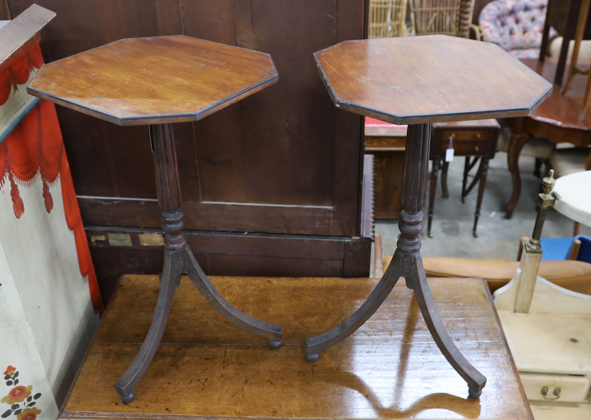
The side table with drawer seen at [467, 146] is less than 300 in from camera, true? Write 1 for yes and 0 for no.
1

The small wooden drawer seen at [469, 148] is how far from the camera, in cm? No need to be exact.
Roughly 319 cm.

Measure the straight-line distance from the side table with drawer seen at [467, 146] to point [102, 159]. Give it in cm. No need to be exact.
Roughly 165 cm.

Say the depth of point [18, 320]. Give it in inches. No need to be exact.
Roughly 68 in.

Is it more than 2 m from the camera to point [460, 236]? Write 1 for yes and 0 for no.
1

